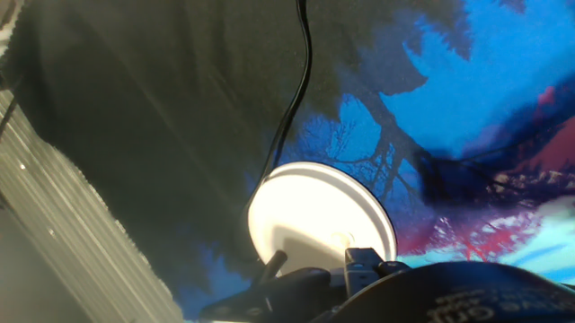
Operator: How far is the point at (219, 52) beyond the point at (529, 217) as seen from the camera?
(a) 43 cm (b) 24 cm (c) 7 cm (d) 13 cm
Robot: c
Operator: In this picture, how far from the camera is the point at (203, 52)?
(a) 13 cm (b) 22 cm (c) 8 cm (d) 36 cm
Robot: d
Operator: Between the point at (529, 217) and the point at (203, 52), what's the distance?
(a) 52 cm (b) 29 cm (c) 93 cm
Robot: b
